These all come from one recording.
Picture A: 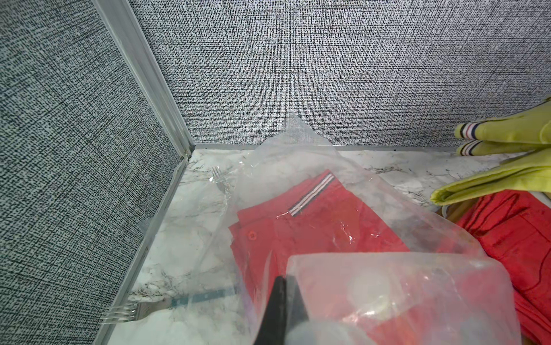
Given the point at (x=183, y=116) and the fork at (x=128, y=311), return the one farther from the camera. point at (x=183, y=116)
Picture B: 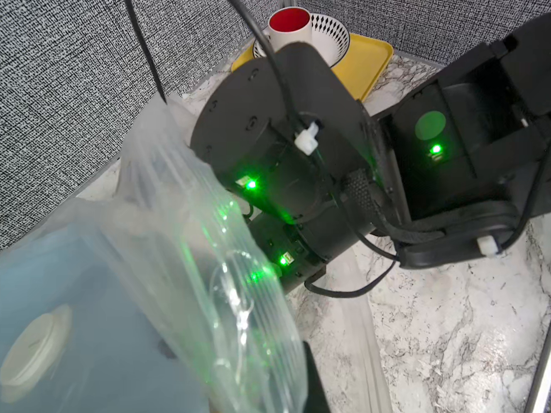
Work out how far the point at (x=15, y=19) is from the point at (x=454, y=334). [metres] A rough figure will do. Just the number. 0.71
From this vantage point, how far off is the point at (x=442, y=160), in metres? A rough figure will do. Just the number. 0.13
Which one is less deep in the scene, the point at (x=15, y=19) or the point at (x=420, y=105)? point at (x=420, y=105)
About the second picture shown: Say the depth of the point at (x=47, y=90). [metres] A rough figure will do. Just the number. 0.46
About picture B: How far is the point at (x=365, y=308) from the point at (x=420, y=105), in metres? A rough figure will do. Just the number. 0.28
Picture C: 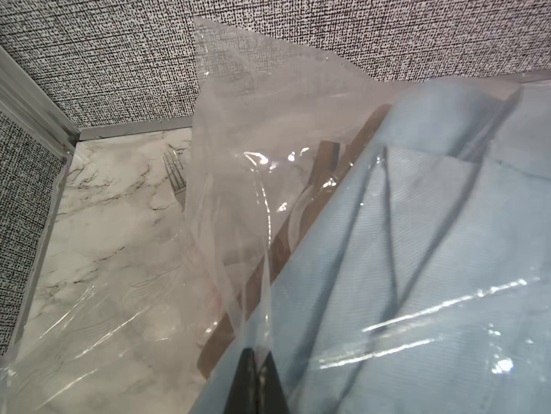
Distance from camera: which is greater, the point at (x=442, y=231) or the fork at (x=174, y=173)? fork at (x=174, y=173)
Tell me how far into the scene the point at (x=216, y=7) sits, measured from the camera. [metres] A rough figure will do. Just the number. 0.30
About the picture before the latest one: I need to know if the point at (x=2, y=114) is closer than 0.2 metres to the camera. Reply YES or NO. NO.
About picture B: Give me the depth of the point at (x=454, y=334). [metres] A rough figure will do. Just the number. 0.33
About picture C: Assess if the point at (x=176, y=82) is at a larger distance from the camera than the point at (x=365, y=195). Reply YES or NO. YES.
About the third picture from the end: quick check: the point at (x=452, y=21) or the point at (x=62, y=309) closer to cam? point at (x=62, y=309)
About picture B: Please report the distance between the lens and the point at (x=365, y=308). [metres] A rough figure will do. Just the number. 0.36
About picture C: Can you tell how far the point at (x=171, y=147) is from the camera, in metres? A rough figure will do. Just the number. 0.36
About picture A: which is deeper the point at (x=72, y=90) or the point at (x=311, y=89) point at (x=311, y=89)
